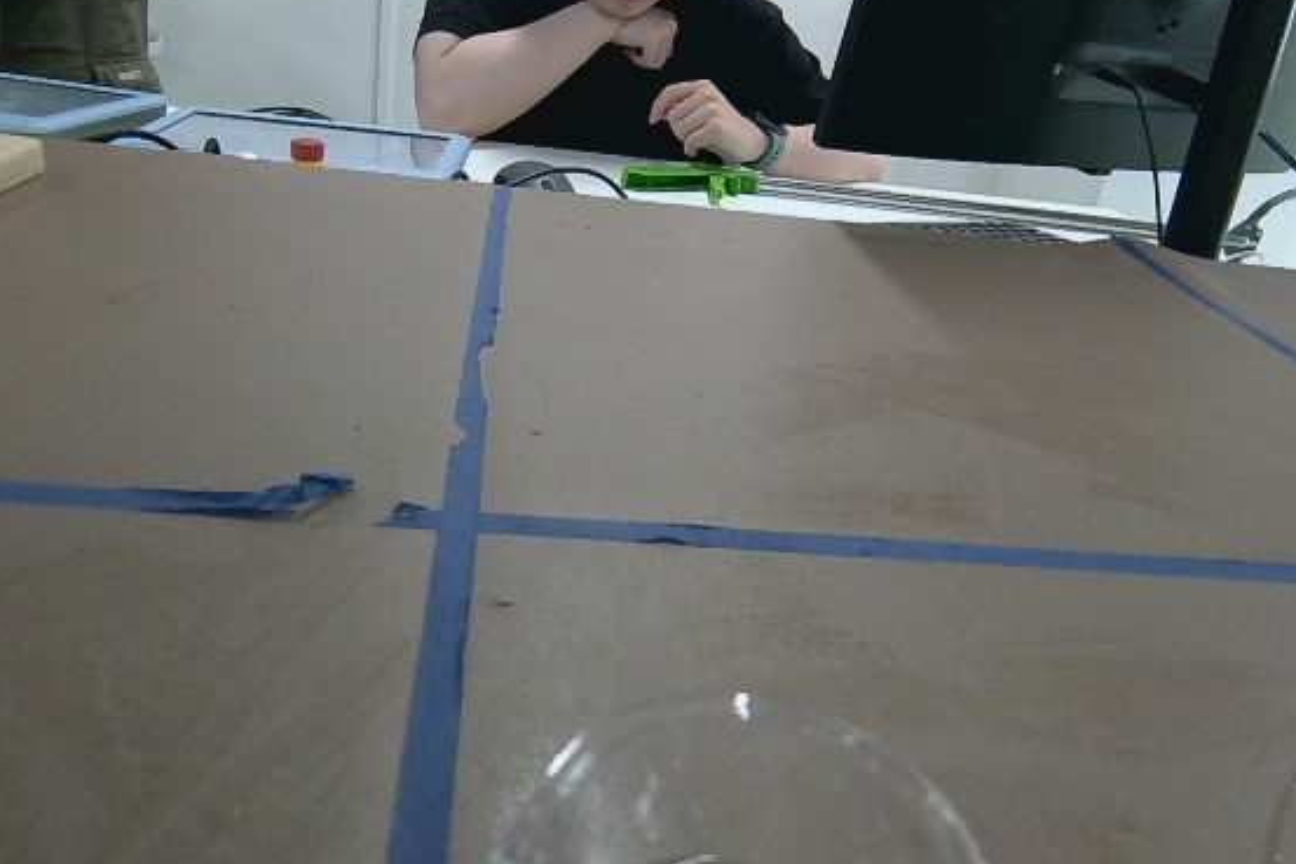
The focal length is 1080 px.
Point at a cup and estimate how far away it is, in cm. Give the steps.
Position in the image: (734, 818)
Edges: (521, 817), (959, 817)
Apparent span = 959 - 521 = 438 px
True span: about 8.6 cm
Distance from the camera = focal length * true span / apparent span = 1080 * 8.6 / 438 = 21.2 cm
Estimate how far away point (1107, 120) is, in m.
0.805
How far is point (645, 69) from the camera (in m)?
1.303
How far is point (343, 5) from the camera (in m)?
2.386
